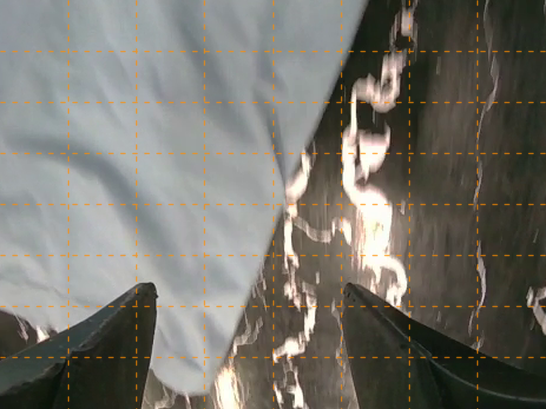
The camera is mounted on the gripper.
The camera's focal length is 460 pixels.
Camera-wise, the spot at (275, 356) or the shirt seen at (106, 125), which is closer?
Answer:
the shirt seen at (106, 125)
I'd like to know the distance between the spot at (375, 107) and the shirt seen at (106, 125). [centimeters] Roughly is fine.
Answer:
14cm
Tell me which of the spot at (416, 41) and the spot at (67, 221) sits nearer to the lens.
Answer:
the spot at (416, 41)
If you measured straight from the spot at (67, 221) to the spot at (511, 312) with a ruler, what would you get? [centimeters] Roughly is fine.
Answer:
26cm
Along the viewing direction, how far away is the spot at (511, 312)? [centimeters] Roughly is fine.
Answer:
25cm
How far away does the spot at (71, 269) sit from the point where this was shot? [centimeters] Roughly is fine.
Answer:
28cm
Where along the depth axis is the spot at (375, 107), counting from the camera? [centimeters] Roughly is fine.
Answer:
23cm
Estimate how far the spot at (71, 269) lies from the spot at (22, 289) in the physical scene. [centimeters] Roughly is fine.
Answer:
4cm
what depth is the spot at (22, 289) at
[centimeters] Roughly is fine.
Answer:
29cm
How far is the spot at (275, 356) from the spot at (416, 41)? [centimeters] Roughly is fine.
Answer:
19cm
